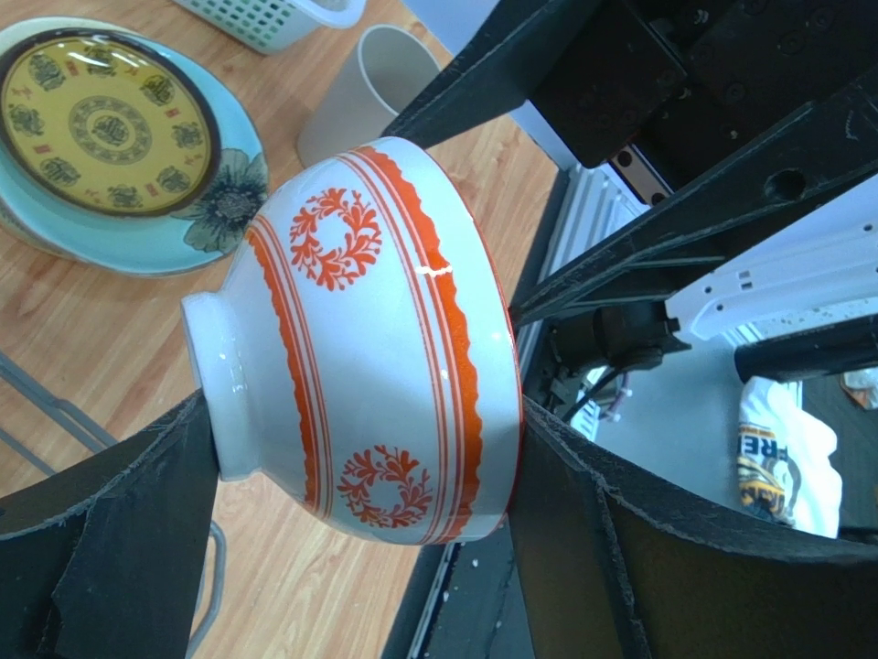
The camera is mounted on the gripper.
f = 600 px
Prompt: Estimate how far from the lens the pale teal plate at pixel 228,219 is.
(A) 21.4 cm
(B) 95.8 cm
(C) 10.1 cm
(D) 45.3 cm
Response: D

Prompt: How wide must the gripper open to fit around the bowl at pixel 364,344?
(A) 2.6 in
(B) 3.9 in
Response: A

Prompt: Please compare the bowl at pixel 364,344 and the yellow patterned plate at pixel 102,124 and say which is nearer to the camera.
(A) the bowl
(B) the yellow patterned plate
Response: A

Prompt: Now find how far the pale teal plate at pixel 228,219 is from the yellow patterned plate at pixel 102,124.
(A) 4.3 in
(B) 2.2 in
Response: A

